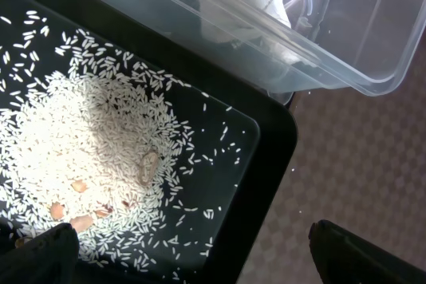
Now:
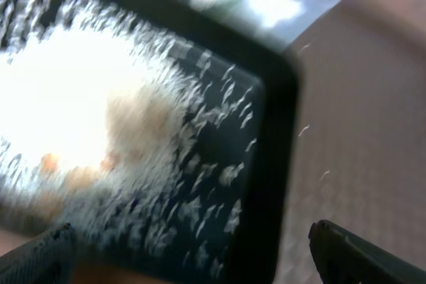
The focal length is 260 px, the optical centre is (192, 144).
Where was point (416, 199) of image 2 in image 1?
[381, 233]
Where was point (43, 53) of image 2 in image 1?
[42, 107]
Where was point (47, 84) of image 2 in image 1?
[48, 140]
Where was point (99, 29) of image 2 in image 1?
[96, 73]
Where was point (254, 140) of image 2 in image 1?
[238, 183]
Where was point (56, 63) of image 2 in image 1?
[55, 117]
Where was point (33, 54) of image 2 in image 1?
[33, 109]
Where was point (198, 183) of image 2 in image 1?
[179, 224]
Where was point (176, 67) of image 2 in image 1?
[171, 112]
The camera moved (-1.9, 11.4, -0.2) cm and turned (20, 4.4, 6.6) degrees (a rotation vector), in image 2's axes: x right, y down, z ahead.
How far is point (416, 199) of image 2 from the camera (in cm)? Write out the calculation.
In image 1: (381, 233)
Lens distortion: too large to triangulate
Depth ≈ 25.6 cm
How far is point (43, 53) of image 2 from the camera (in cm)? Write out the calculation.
In image 1: (42, 107)
Lens distortion: small
Without the rotation = (42, 107) rotated by (-20, -4.4, -6.6) degrees = (12, 219)
Parallax in y = 219 - 53 = 166 px
Pixels from centre = 219 - 144 = 75 px
Depth = (focal length · move down - pixels from centre · move ahead) / parallax = (260 · 11.4 - 75 · (-0.2)) / 166 = (2964 - (-15)) / 166 = 2979 / 166 = 17.9 cm
